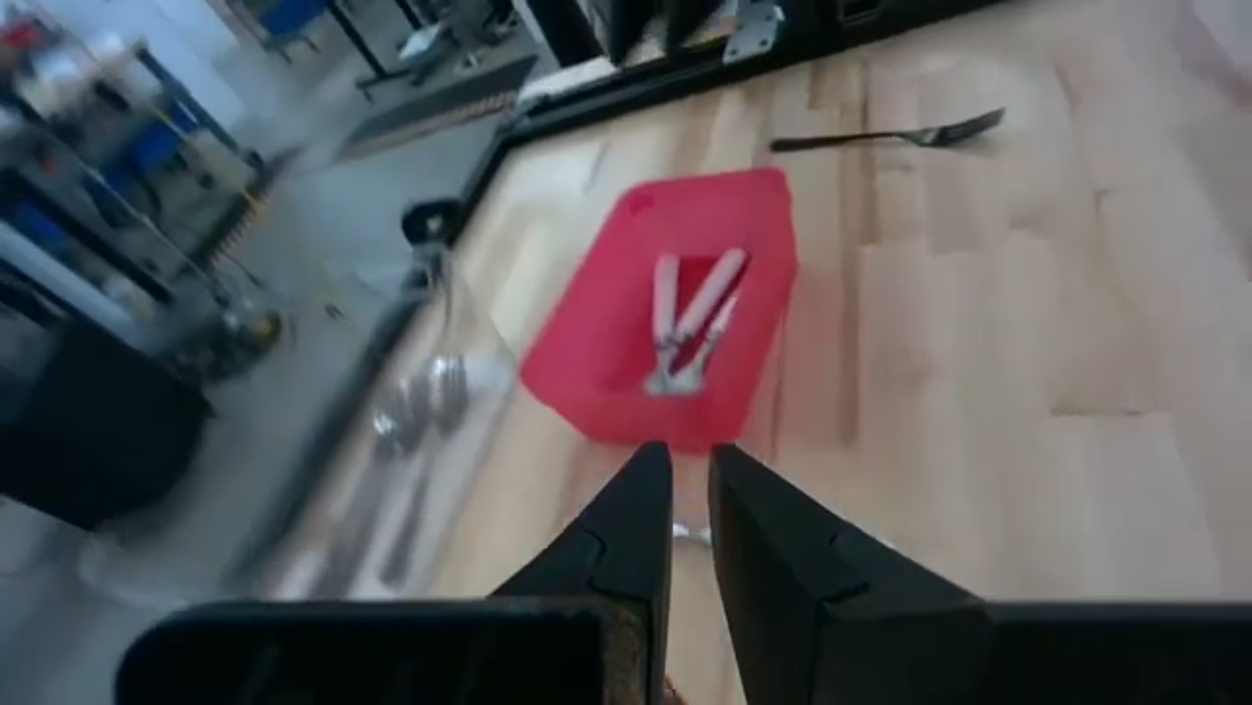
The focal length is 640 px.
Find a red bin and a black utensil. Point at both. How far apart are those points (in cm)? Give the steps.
Red bin: at (697, 216), depth ≈ 45.1 cm
Black utensil: at (941, 136), depth ≈ 45.1 cm
Difference across the image ≈ 18.5 cm
Depth difference = 45.1 - 45.1 = 0.0 cm
Distance = √(difference across the image² + depth difference²) = √(18.5² + 0.0²) = 18.5 cm
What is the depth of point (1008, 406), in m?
0.307
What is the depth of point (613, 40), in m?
0.299
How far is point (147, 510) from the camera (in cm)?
208.6
